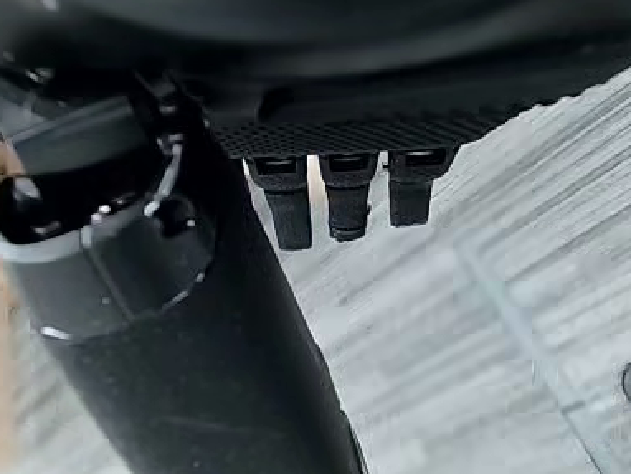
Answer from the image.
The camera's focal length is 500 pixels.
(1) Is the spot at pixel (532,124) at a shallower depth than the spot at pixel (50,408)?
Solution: yes
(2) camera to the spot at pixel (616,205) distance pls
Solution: 23 in
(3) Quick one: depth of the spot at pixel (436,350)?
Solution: 26 in
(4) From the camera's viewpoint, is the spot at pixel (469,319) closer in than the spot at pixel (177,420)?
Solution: no
